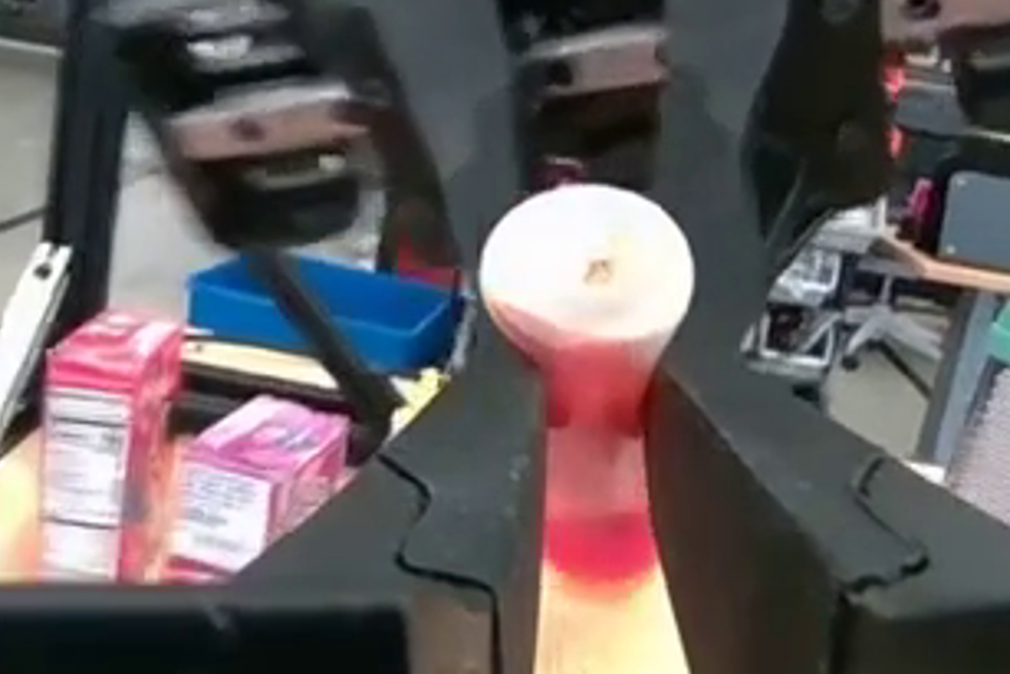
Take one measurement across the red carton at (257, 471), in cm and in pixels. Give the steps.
Real size ≈ 8.0 cm
Opposite edges: (171, 541), (330, 414)
Size in pixels = √((330 − 171)² + (541 − 414)²) = 203 px
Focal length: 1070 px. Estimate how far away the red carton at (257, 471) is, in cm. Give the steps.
Distance from the camera = focal length × real size ÷ size in pixels = 1070 × 8.0 ÷ 203 = 42.2 cm
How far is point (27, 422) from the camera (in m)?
0.649
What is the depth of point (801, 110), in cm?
16.8
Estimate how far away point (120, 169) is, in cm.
66.8
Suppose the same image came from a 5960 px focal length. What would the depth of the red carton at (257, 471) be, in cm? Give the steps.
Distance from the camera = focal length × real size ÷ size in pixels = 5960 × 8.0 ÷ 203 = 234.9 cm
